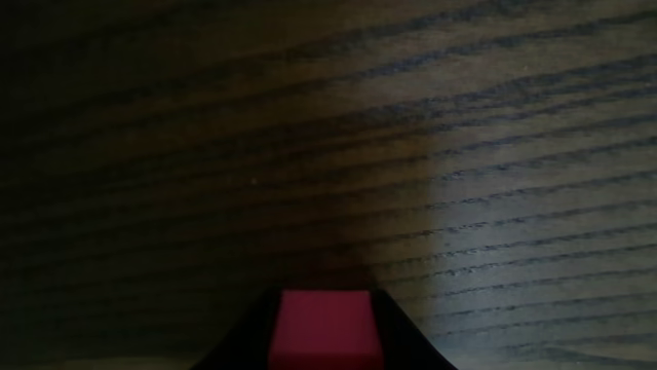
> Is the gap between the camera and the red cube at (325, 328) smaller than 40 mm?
no
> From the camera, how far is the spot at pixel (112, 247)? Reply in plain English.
In camera coordinates, the spot at pixel (112, 247) has a depth of 95 mm.
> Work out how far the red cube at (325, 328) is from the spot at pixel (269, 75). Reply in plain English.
Measured in 3D, the distance from the red cube at (325, 328) to the spot at pixel (269, 75) is 64 mm.
